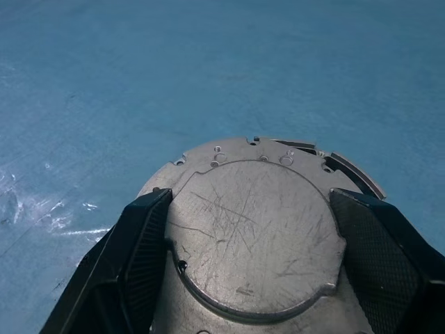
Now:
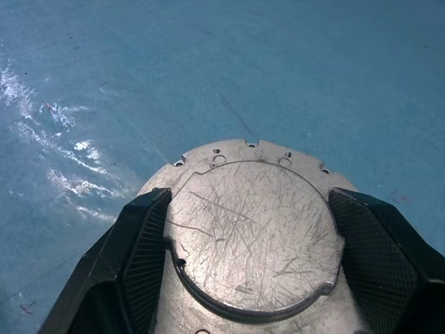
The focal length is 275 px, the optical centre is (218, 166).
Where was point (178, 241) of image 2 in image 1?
moved
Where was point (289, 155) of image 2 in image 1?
moved
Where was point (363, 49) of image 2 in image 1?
[406, 99]
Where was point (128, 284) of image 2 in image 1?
on the gripper
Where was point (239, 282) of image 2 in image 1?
moved
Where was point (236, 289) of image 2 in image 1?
moved
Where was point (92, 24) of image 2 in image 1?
[24, 169]
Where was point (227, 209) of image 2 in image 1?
moved
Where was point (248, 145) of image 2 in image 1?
moved
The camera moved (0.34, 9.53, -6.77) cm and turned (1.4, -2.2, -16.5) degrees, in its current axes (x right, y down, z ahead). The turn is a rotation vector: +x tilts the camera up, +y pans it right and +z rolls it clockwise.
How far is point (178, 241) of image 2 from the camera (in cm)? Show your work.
Match in image 1: it moved, so can't triangulate
Depth by eye ~ 8.9 cm
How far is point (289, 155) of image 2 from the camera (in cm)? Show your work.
Match in image 1: it moved, so can't triangulate
Depth by eye ~ 11.2 cm
